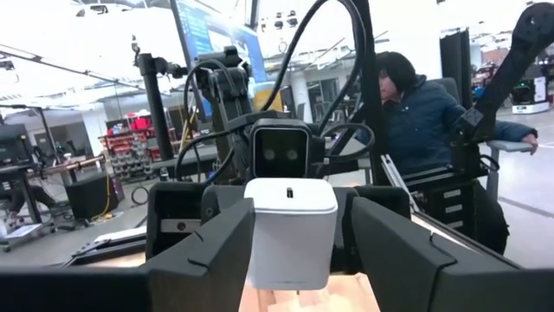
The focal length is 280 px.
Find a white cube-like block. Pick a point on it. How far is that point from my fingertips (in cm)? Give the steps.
Where the fingertips would meet: pixel (305, 207), depth ≈ 11.0 cm
White cube-like block: pixel (295, 202), depth ≈ 10.6 cm
Forward = object depth - fingertip depth = 10.6 - 11.0 = -0.4 cm
Right of the fingertips ≈ -0.4 cm
Down from the fingertips ≈ -0.2 cm
Total distance = sqrt(forward^2 + right^2 + down^2) = sqrt((-0.4)^2 + (-0.4)^2 + (-0.2)^2) = 0.6 cm
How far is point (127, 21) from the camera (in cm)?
389.2
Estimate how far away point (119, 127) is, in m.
4.850
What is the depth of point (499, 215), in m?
1.025
